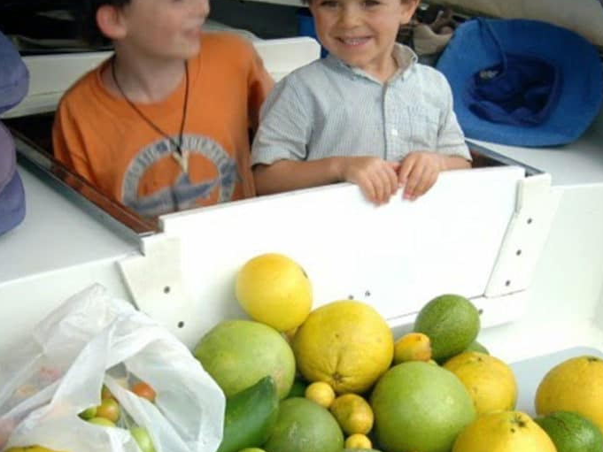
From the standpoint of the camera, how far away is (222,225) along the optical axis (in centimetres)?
113

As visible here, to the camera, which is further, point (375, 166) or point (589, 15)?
point (589, 15)

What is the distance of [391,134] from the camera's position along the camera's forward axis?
4.62 ft

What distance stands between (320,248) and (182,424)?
38 centimetres

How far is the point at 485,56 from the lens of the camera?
1.86m

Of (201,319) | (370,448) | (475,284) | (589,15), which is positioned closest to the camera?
(370,448)

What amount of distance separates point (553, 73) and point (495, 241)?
21.3 inches

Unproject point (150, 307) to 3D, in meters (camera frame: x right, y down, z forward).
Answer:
(-0.19, 0.10, 1.10)

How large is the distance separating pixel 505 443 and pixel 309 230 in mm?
395

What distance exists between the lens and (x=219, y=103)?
1.51m

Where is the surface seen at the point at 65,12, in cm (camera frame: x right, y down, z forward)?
(-51, -46, 190)

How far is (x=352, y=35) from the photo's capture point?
53.4 inches

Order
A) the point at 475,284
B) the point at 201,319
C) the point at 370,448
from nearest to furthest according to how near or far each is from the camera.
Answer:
the point at 370,448 < the point at 201,319 < the point at 475,284

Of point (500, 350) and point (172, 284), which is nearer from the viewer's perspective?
point (172, 284)

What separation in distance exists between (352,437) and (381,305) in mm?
331

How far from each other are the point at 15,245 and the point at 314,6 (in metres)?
0.60

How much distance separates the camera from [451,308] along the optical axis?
3.93ft

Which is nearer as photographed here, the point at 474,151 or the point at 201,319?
the point at 201,319

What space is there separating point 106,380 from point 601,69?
1195 mm

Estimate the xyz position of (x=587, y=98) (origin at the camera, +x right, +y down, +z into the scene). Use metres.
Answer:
(0.55, -0.24, 1.72)

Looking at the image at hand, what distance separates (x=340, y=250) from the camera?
125 cm

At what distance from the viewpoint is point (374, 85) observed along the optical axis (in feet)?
4.63

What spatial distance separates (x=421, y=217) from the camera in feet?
4.27
